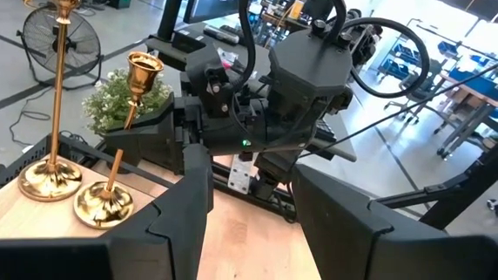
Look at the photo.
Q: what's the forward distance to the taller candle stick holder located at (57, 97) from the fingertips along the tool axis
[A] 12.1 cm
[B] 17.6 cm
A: [B] 17.6 cm
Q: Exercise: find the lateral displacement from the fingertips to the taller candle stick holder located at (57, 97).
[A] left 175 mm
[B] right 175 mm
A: [A] left 175 mm
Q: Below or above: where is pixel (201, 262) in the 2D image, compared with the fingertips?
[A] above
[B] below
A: [B] below
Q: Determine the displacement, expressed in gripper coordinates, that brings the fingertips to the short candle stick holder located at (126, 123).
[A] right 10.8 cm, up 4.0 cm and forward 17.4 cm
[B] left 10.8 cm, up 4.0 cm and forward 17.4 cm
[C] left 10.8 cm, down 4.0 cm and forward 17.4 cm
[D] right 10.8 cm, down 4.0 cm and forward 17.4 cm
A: [C] left 10.8 cm, down 4.0 cm and forward 17.4 cm
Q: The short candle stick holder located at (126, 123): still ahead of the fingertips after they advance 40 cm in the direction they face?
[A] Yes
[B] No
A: [B] No
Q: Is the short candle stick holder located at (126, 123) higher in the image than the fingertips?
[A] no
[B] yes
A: [B] yes
